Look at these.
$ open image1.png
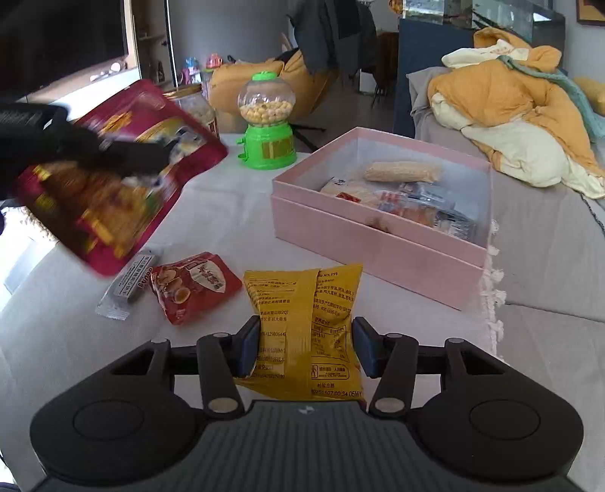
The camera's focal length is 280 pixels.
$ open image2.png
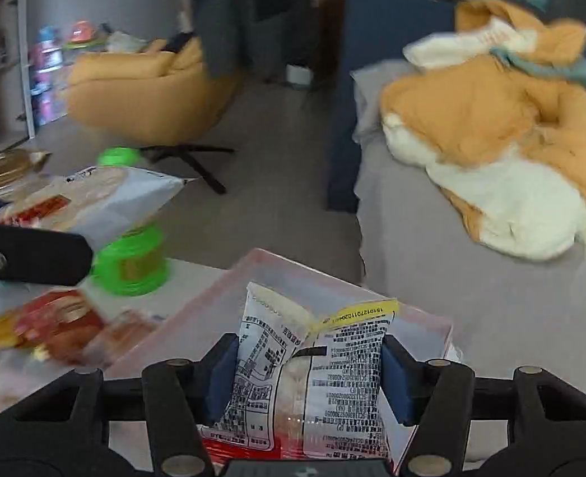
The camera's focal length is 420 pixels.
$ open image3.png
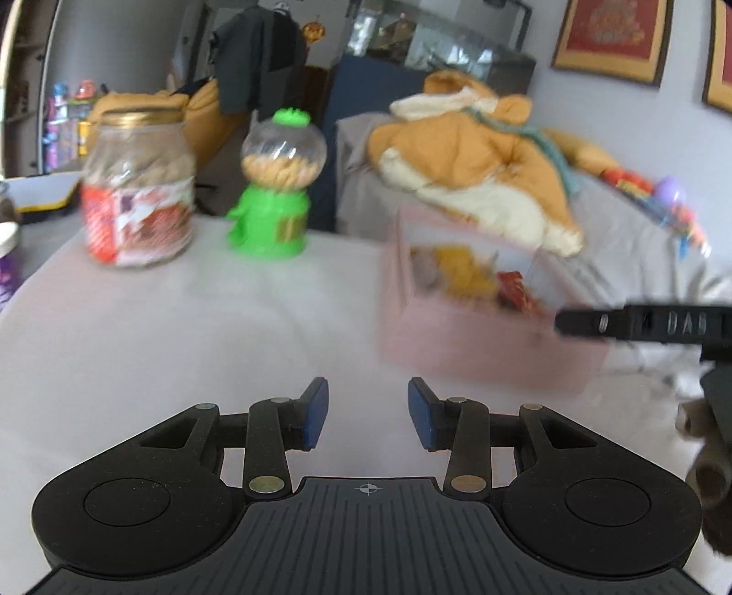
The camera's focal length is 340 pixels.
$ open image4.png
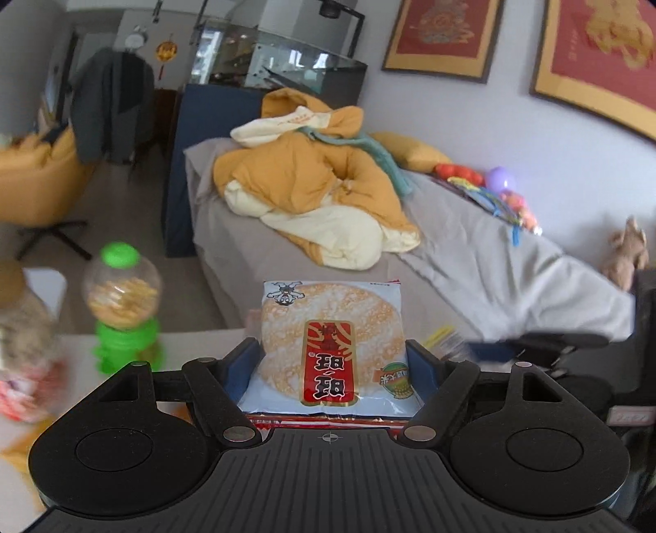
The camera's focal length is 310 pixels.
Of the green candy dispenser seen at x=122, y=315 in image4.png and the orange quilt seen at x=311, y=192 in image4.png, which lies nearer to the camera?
The green candy dispenser is in front.
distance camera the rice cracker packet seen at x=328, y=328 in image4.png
I'd estimate 13.2 cm.
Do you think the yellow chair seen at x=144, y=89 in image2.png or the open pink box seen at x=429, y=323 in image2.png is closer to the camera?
Closer: the open pink box
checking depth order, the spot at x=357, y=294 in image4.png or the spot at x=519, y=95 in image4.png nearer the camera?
The closer one is the spot at x=357, y=294 in image4.png.
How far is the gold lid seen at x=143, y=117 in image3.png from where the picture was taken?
Close to 21.2 cm.
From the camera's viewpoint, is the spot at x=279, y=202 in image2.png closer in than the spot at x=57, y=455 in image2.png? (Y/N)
N
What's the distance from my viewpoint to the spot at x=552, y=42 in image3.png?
Depth: 121.6 cm.
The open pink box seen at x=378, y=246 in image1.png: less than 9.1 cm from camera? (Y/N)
N
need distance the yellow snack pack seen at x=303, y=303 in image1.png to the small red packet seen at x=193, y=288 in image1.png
13.9 cm or so.
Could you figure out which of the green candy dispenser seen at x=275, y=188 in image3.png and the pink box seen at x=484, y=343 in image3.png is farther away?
It would be the green candy dispenser.
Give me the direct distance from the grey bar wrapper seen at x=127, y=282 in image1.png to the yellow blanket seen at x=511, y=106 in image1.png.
Roughly 101.2 cm in a straight line.
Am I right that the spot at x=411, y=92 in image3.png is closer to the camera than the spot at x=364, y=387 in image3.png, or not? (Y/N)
N
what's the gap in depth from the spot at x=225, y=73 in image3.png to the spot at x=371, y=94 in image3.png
Approximately 34.2 cm.
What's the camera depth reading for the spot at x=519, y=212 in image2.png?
It's 66.1 cm away.
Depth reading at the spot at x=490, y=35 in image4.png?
About 90.4 cm.
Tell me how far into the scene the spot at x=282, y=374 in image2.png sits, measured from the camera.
I'd estimate 11.7 cm.
